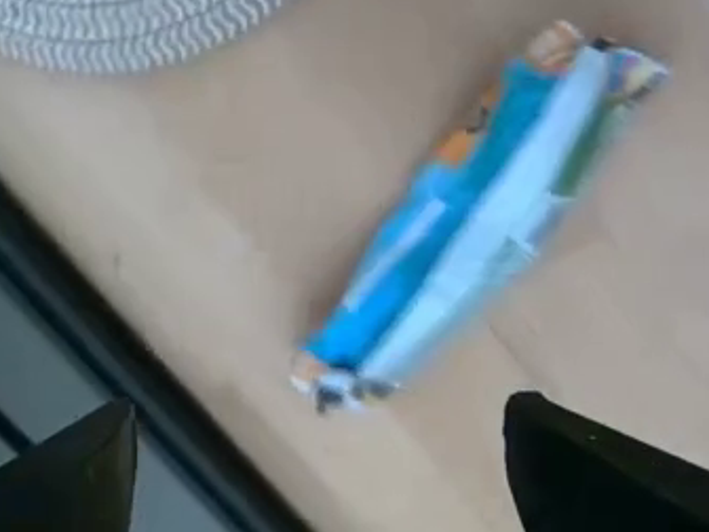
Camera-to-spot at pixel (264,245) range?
The image puts the spot at pixel (264,245) at a depth of 231 millimetres.
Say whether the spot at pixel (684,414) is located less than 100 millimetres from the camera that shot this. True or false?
False.
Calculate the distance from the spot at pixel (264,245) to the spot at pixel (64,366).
A string stretched from the spot at pixel (264,245) to the spot at pixel (64,366) would measure 93 millimetres.
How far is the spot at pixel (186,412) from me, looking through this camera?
The range from the camera to the spot at pixel (186,412) is 263 millimetres.
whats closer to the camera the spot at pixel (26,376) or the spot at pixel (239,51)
Between the spot at pixel (26,376) and the spot at pixel (239,51), the one that comes first in depth is the spot at pixel (239,51).
